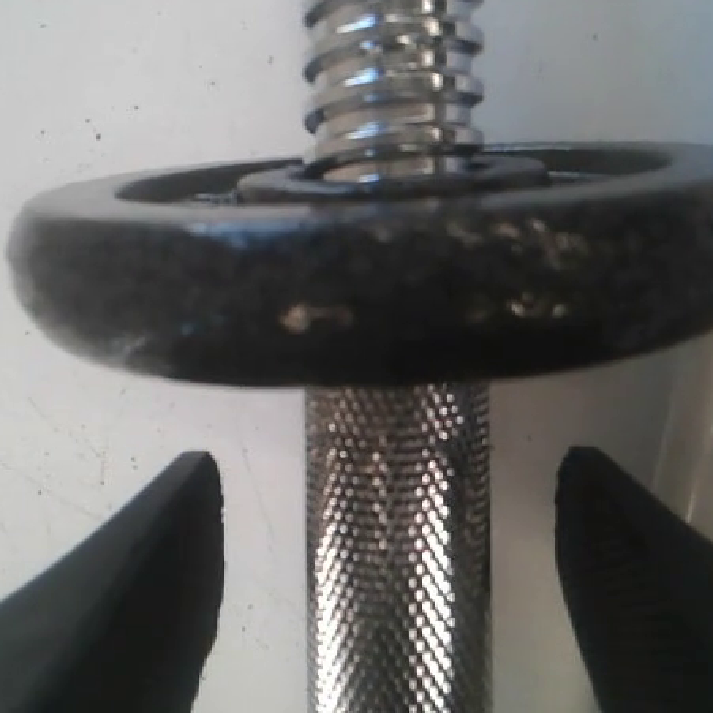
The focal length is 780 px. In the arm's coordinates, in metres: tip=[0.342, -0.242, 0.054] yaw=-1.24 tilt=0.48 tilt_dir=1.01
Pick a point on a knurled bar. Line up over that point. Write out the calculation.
Knurled bar: at (396, 541)
Going straight down, the gripper lands at: (388, 505)
Error right in the picture ~ 0.010 m
Error up in the picture ~ 0.003 m
Picture right, in the arm's axes = (cos(yaw), sin(yaw)) = (cos(-1.24), sin(-1.24)) = (0.325, -0.946)
Picture up, in the arm's axes = (-sin(yaw), cos(yaw)) = (0.946, 0.325)
Move = error right * picture right + error up * picture up = 0.010 * (0.325, -0.946) + 0.003 * (0.946, 0.325) = (0.006, -0.008) m
Goal = tip + move = (0.342, -0.242) + (0.006, -0.008) = (0.348, -0.250) m
Length of the move = sqrt(0.006**2 + (-0.008)**2) = 0.010 m
Lined up before the move (within 0.02 m)? 0.010 < 0.02, so yes
